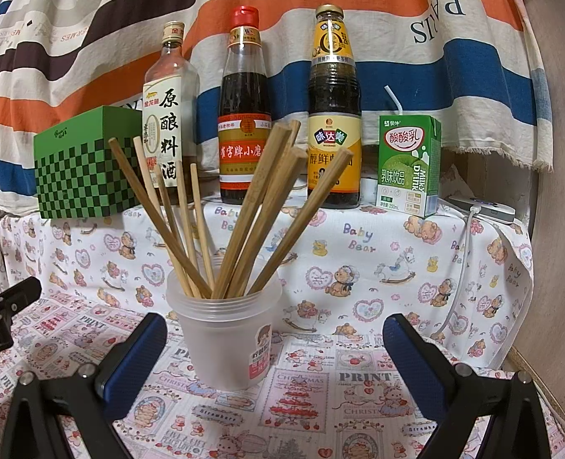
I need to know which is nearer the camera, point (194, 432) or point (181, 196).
point (194, 432)
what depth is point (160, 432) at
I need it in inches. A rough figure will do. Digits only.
5
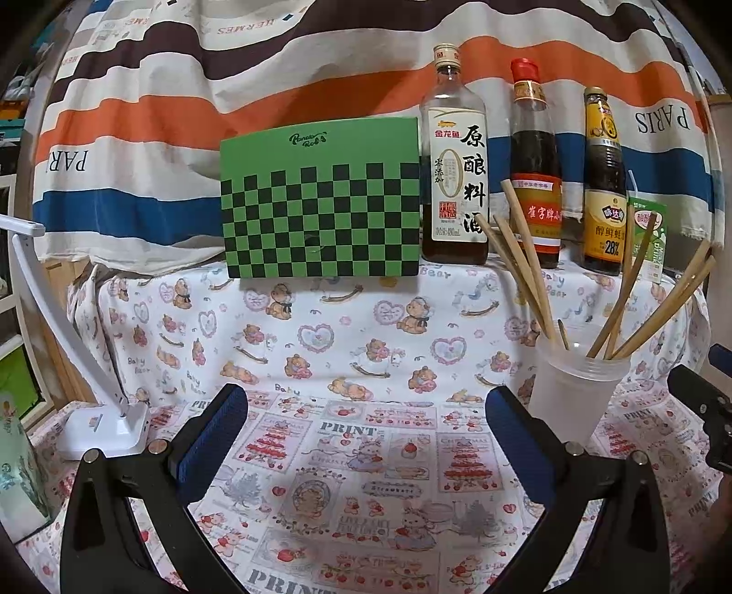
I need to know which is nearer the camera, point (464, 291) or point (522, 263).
point (522, 263)
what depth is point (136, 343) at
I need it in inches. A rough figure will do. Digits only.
12
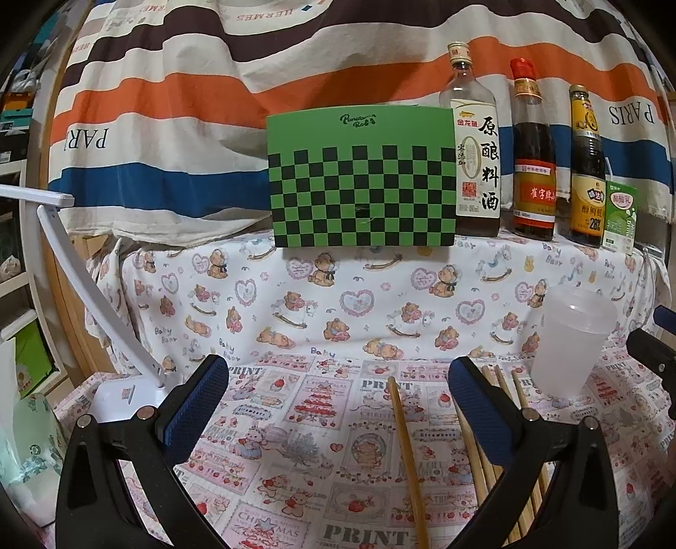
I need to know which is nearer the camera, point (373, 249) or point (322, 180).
point (322, 180)
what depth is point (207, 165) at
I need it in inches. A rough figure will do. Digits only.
11
